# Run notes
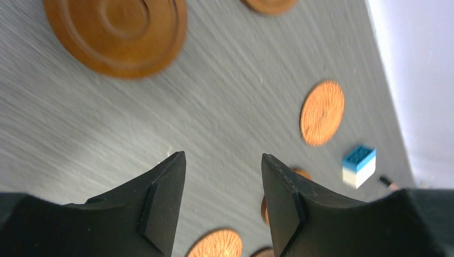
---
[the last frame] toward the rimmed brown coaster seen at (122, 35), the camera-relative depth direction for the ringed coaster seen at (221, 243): closer
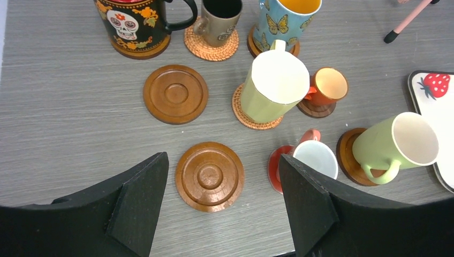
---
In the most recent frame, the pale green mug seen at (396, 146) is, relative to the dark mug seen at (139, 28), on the right.
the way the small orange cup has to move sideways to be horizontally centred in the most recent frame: left.
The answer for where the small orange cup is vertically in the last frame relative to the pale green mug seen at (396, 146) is up.
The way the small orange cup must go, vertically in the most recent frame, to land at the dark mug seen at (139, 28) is up.
